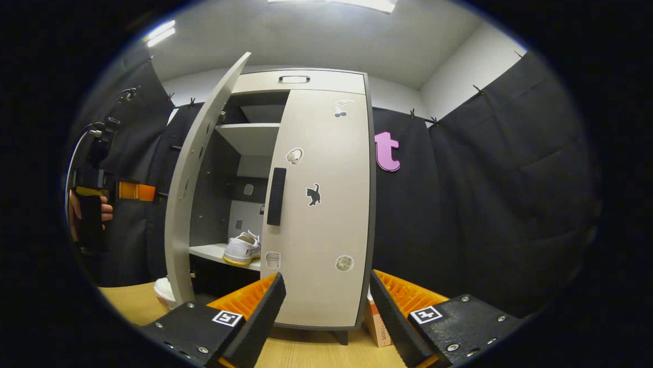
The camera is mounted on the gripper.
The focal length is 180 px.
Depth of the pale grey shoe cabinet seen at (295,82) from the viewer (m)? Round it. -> Somewhere near 0.53 m.
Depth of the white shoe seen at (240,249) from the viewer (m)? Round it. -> Somewhere near 0.36 m.
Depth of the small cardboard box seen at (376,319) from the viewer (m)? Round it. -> Somewhere near 0.31 m.
